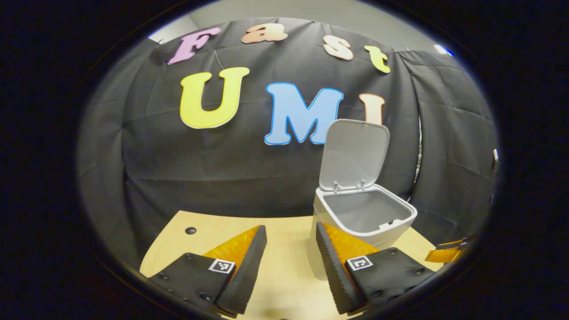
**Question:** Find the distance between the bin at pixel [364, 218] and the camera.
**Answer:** The bin at pixel [364, 218] sits about 14.6 in away.

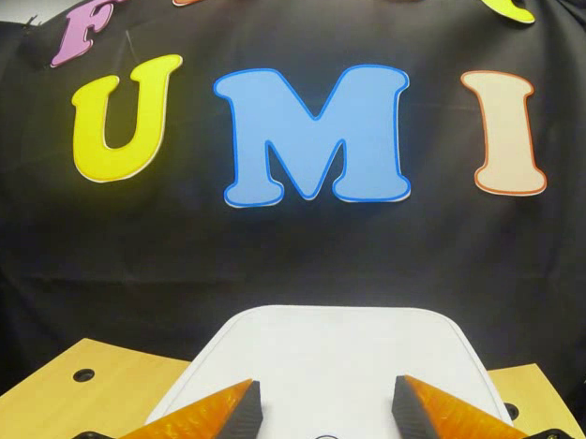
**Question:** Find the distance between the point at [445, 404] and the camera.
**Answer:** The point at [445, 404] sits about 3.7 in away.

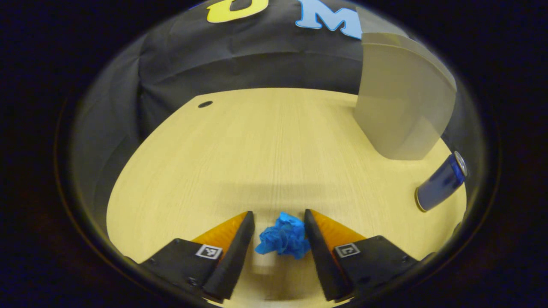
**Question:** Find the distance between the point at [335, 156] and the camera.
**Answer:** The point at [335, 156] sits about 8.2 in away.

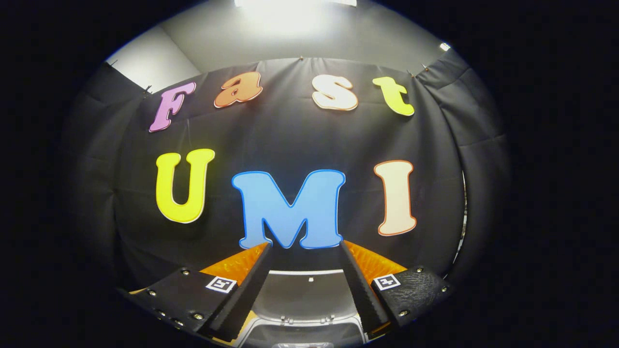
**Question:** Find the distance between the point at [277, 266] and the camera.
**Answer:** The point at [277, 266] sits about 16.3 in away.

